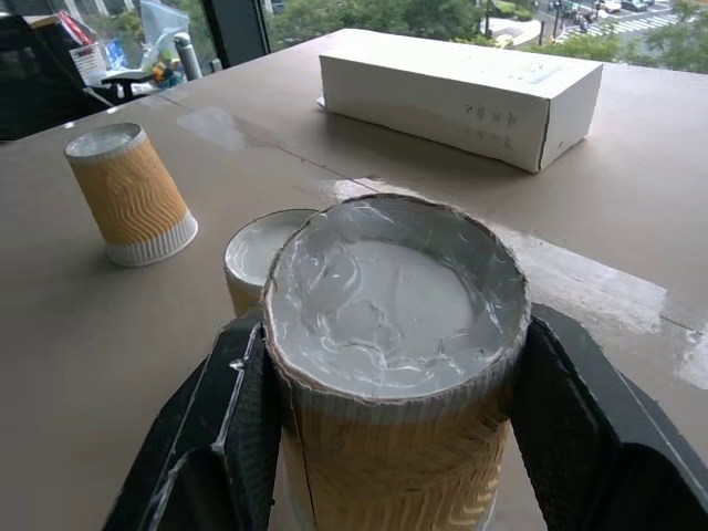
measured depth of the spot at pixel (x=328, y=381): 7.6 cm
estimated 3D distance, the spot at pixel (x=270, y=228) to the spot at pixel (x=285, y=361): 12.6 cm
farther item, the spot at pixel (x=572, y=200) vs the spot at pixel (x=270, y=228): the spot at pixel (x=572, y=200)
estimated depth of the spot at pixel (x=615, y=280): 25.1 cm
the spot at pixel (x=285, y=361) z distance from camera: 7.8 cm
